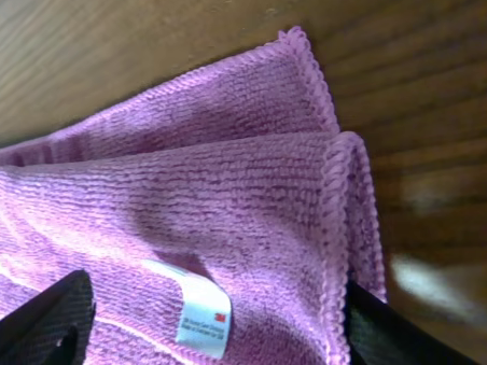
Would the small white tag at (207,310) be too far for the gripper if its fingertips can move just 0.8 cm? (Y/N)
Y
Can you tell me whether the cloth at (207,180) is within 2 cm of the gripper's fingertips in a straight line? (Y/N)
N
